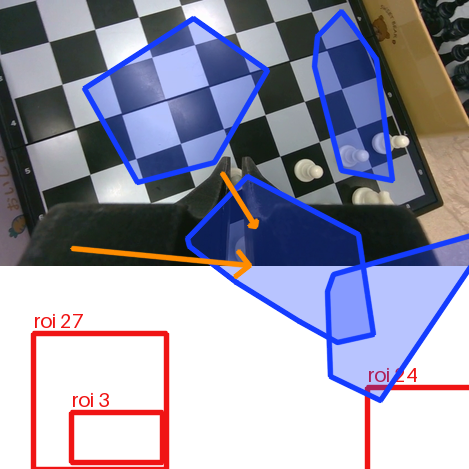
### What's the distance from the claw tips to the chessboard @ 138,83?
88 millimetres.

